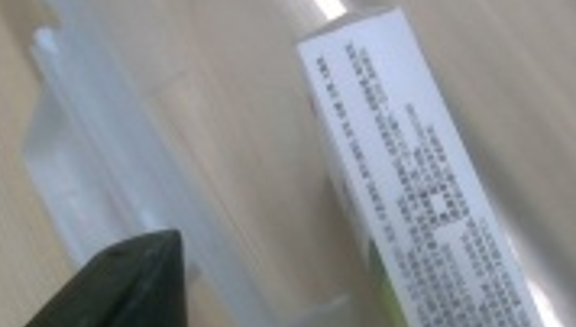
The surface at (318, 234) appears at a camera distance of 25.3 cm.
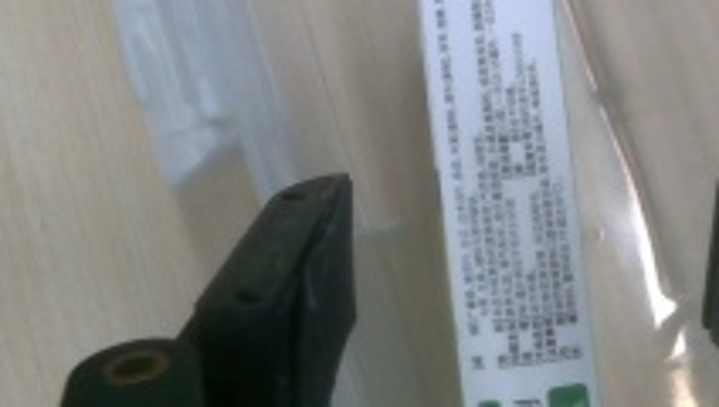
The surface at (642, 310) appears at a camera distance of 23.3 cm.
